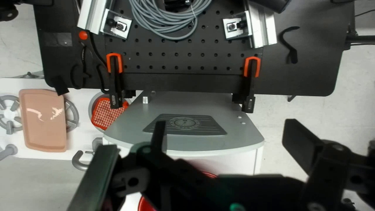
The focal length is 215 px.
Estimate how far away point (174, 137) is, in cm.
32.1
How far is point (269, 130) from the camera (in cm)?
121.7
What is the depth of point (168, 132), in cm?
33.4
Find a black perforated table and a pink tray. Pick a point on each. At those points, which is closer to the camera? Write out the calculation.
Black perforated table: pixel (181, 80), depth ≈ 43.7 cm
Pink tray: pixel (45, 123), depth ≈ 72.5 cm
Depths: 43.7 < 72.5
Closer to the camera: black perforated table
